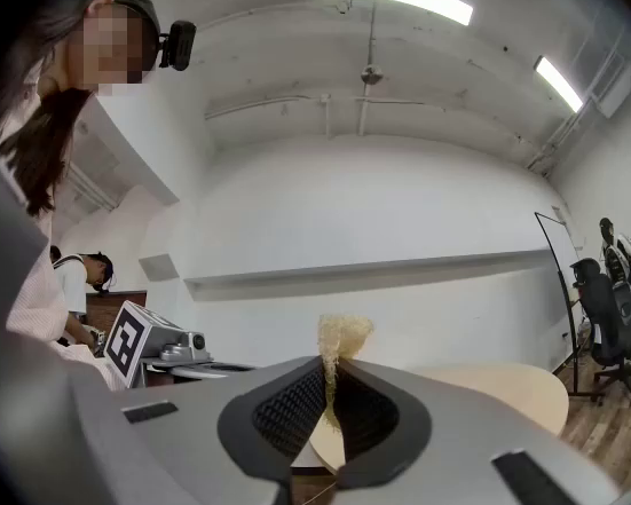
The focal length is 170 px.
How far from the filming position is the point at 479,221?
3.786ft

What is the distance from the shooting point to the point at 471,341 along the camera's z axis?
0.894 m

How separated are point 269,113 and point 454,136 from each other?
7.159 feet

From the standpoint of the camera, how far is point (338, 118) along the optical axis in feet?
5.121

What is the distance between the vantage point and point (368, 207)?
4.128 ft

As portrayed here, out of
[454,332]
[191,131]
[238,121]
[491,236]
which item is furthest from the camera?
[238,121]

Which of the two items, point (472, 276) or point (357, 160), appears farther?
point (357, 160)

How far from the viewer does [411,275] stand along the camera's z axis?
1.144m

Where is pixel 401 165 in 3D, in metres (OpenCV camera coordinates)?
(0.804, -0.852, 1.467)

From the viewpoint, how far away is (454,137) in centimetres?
160.5

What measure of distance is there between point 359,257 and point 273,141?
1586 mm

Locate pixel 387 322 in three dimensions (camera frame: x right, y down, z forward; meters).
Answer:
(0.471, 0.458, 1.024)

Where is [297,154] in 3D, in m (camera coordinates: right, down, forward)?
(-0.190, -0.964, 1.598)

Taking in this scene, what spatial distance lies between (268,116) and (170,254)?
1.561 m

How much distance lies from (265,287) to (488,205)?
85.74 inches

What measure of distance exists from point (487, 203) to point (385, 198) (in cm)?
114.8

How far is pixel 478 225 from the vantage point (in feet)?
3.739

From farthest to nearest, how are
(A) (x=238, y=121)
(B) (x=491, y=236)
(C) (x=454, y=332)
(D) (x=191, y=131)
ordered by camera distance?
(A) (x=238, y=121) → (D) (x=191, y=131) → (B) (x=491, y=236) → (C) (x=454, y=332)

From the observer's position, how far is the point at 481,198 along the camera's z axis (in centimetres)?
126.9

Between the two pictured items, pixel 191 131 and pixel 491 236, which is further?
pixel 191 131

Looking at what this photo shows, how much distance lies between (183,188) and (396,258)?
1769mm

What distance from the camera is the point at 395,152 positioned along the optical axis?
5.099 ft

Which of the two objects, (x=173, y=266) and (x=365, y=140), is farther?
(x=365, y=140)
